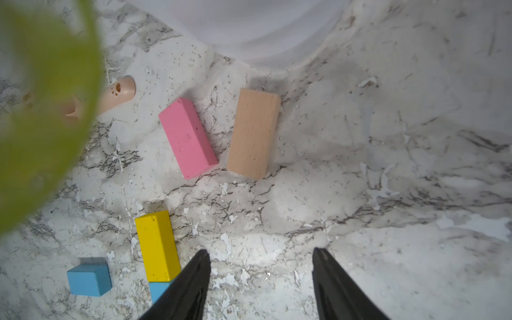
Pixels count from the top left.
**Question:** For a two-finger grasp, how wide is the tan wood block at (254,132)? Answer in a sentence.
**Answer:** Measured across, the tan wood block at (254,132) comes to 0.03 m.

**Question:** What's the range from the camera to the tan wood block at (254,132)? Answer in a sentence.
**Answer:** From the viewpoint of this photo, the tan wood block at (254,132) is 0.13 m away.

